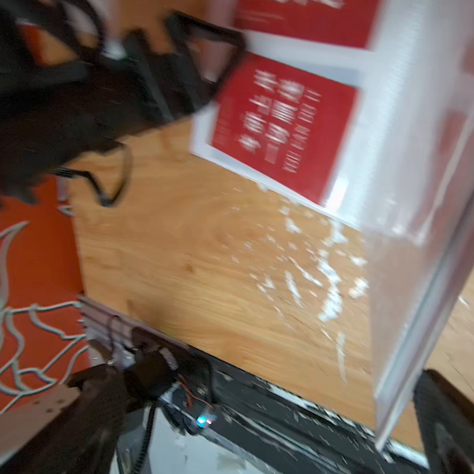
Tell me the gap between the fingertips and the red card at (285, 108). Use mm.
Answer: 232 mm
